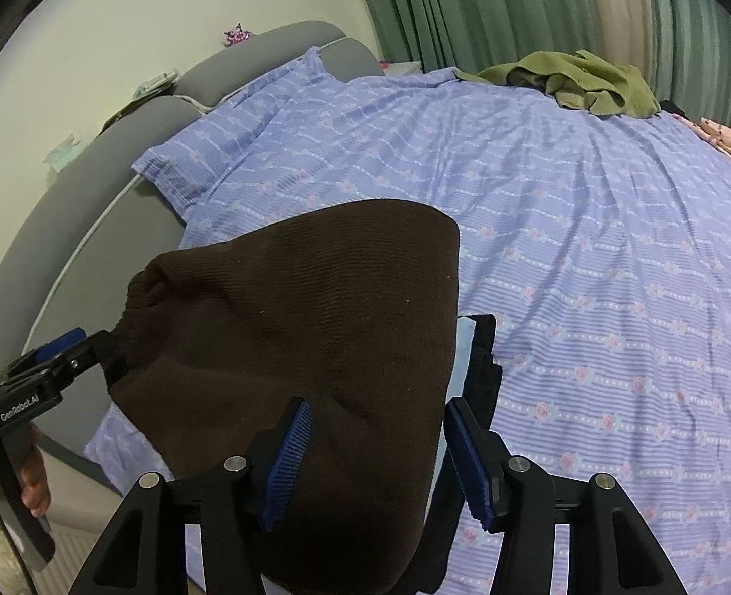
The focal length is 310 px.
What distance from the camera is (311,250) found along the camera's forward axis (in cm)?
15.3

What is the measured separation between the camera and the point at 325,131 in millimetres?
567

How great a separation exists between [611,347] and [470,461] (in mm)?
350

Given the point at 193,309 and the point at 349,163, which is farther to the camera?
the point at 349,163

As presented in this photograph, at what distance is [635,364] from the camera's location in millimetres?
268

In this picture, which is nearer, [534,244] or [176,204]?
[534,244]

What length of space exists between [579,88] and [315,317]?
3.684 feet

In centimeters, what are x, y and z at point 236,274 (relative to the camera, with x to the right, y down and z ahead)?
(-7.4, -1.4, 16.6)

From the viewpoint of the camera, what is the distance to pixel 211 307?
17.4 centimetres

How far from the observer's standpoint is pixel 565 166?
491 mm

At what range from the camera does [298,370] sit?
135 millimetres

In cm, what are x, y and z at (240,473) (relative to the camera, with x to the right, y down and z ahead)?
(-3.3, 4.5, 6.7)

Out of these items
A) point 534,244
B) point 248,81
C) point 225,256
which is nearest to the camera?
point 225,256

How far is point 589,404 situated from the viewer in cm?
27.1

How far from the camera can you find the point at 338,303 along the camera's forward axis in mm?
138

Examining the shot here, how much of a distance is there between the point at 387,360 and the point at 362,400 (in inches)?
0.74

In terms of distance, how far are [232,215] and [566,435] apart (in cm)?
56.7

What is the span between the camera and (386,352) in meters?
0.12

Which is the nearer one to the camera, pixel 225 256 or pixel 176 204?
pixel 225 256

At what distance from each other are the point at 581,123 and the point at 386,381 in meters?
0.93

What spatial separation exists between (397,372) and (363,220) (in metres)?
0.08

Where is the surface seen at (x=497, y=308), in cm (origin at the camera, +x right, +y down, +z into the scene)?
(16.9, 1.3, 37.1)

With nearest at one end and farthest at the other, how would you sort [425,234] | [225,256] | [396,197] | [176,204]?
[425,234] < [225,256] < [396,197] < [176,204]
